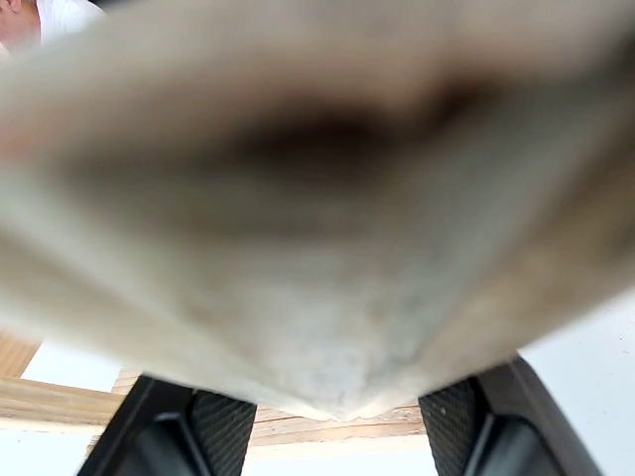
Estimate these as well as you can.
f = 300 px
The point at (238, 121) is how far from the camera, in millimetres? ~44 millimetres
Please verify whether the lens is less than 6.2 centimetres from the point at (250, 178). Yes
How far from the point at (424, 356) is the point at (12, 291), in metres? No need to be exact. ~0.08 metres
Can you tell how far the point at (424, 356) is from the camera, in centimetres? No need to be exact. ~5 centimetres
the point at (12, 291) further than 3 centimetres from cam Yes
